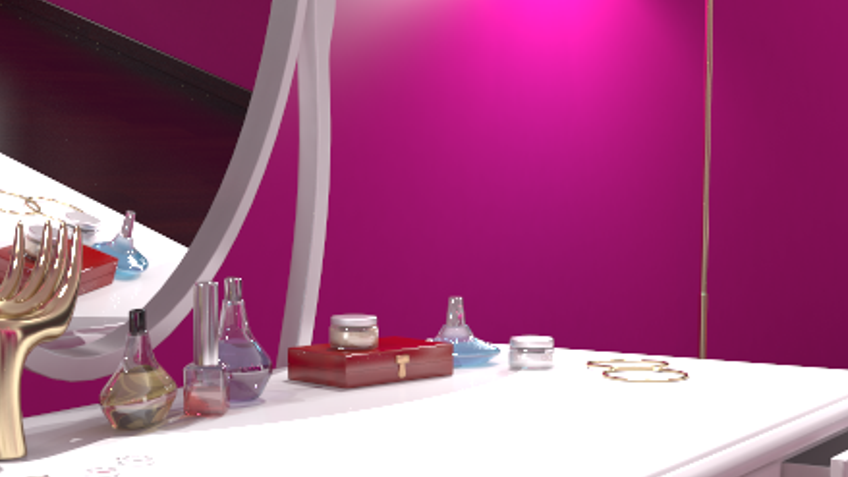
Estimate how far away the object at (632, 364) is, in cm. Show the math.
Opposite edges: (586, 364), (669, 362)
Actual span: about 7.2 cm
Apparent span = sqrt((669 - 586)^2 + (364 - 362)^2) = 83 px
Focal length: about 1710 px
Distance = focal length * actual span / apparent span = 1710 * 7.2 / 83 = 148.3 cm
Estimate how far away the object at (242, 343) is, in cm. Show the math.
Opposite edges: (225, 280), (254, 400)
Actual span: about 9.5 cm
Apparent span = sqrt((254 - 225)^2 + (400 - 280)^2) = 123 px
Distance = focal length * actual span / apparent span = 1710 * 9.5 / 123 = 132.1 cm
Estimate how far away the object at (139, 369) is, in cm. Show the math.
Opposite edges: (145, 311), (107, 419)
Actual span: about 8.0 cm
Apparent span = sqrt((145 - 107)^2 + (419 - 311)^2) = 114 px
Distance = focal length * actual span / apparent span = 1710 * 8.0 / 114 = 120.0 cm
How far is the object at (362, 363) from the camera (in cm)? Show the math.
Opposite edges: (287, 370), (453, 354)
Actual span: about 14.0 cm
Apparent span = sqrt((453 - 287)^2 + (370 - 354)^2) = 167 px
Distance = focal length * actual span / apparent span = 1710 * 14.0 / 167 = 143.4 cm
